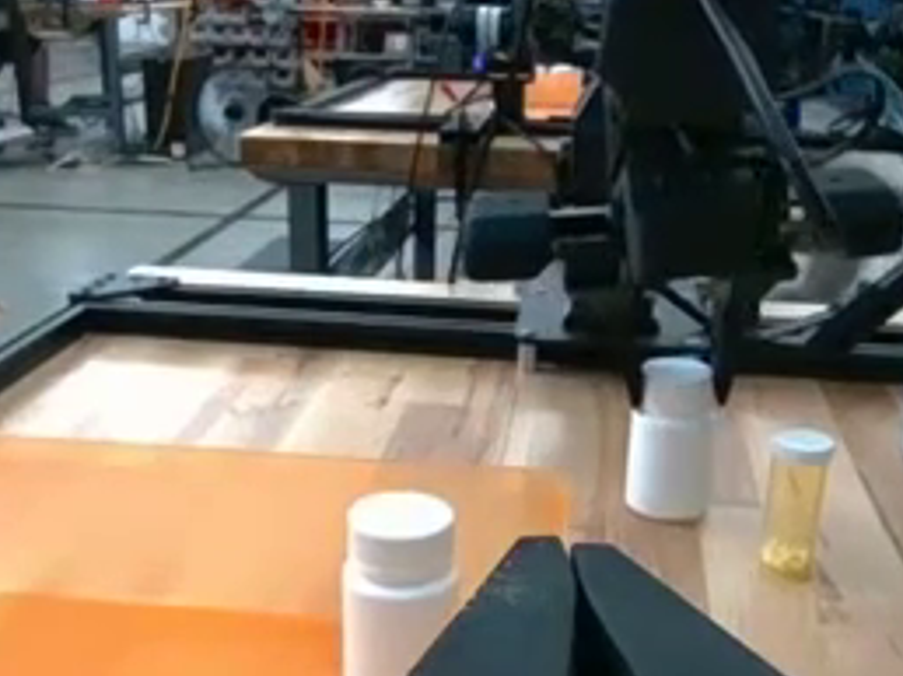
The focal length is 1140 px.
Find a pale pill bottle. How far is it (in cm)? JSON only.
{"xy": [803, 450], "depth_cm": 48.8}
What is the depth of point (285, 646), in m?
0.44
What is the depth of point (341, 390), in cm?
70.5
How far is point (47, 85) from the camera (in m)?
5.09
